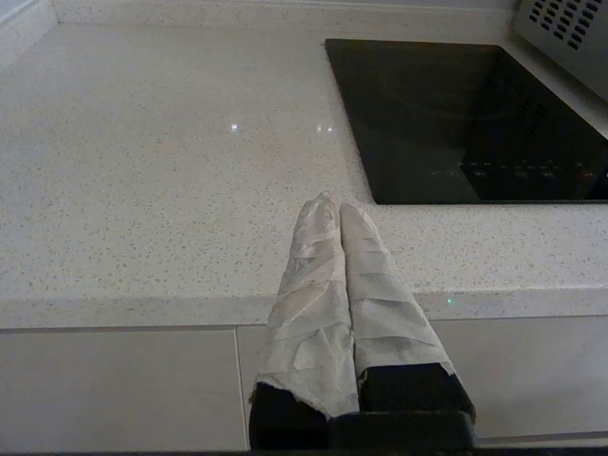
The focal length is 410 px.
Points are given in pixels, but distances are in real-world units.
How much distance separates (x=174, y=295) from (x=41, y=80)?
43.6 cm

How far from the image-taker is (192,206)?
377 mm

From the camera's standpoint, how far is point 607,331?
1.181 ft

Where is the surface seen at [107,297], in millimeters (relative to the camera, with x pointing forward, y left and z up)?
(297, 143, -51)

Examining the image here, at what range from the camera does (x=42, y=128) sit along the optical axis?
462mm

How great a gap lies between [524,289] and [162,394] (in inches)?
12.32

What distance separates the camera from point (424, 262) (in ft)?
1.12

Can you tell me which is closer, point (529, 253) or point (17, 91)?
point (529, 253)

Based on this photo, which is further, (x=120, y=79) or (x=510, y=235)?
(x=120, y=79)

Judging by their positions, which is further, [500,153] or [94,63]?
[94,63]

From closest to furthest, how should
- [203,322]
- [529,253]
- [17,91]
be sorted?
[203,322] < [529,253] < [17,91]

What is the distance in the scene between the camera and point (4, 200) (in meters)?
0.37

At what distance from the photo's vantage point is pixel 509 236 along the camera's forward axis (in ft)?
1.22

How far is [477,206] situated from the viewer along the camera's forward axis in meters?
0.40

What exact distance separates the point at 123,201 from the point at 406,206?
0.865 ft

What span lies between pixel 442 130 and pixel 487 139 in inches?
2.07

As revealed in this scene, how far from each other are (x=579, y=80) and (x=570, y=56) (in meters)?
0.04

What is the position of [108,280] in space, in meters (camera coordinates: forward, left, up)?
(0.309, 0.148, -0.040)

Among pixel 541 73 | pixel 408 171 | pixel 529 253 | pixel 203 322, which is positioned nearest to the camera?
pixel 203 322

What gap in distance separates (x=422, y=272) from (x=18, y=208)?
1.164ft

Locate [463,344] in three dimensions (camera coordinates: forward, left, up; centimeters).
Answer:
(35.9, -13.9, -10.2)

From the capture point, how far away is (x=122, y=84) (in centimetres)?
55.4

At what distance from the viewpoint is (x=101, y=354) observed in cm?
31.6
